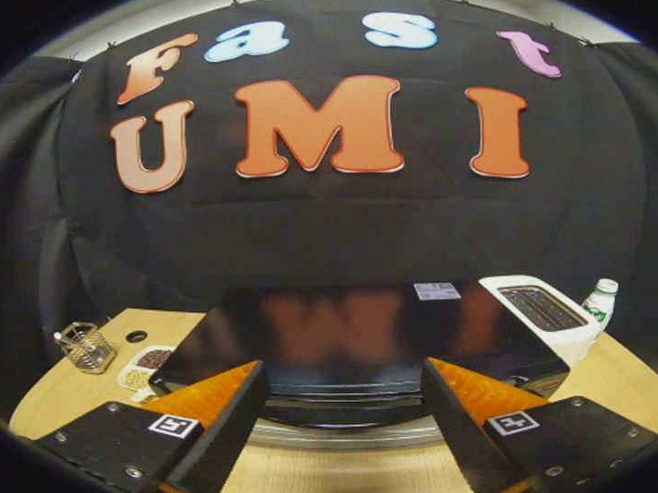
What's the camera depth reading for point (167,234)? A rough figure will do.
76cm.
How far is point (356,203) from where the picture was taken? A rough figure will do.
69cm.
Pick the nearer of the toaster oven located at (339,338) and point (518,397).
Point (518,397).
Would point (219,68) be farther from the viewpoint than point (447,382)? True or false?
True.
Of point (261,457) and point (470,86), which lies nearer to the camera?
Point (261,457).
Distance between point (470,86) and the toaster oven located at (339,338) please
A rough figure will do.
71cm.
